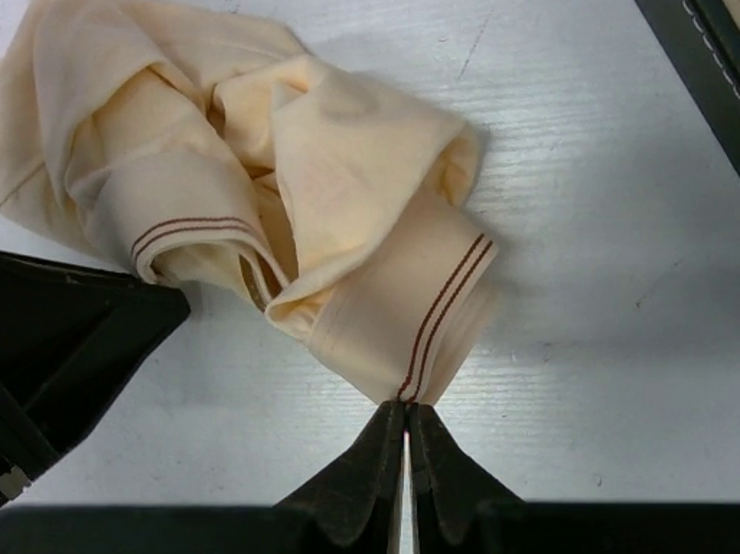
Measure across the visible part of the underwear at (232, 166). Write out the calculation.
Actual size ≈ 19.1 cm
Endpoints: (5, 52), (494, 297)
Size in pixels = sqrt((494 - 5)^2 + (297 - 52)^2) = 547 px
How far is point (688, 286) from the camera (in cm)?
18.7
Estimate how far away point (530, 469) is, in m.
0.22
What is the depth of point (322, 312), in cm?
16.3
